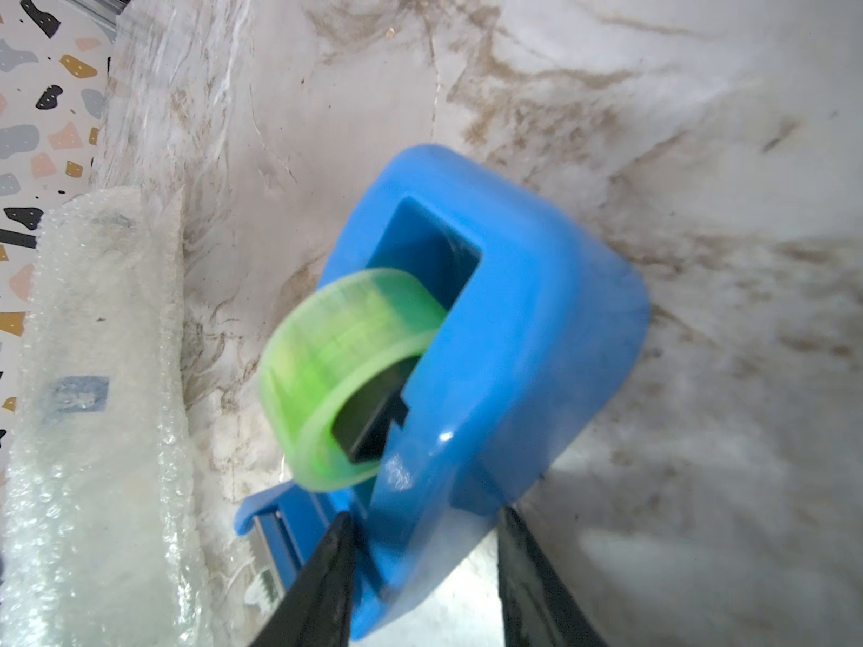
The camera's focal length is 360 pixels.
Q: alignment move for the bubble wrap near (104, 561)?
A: 16.7 cm to the left and 9.9 cm down
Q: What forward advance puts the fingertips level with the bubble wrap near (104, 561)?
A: 5.2 cm
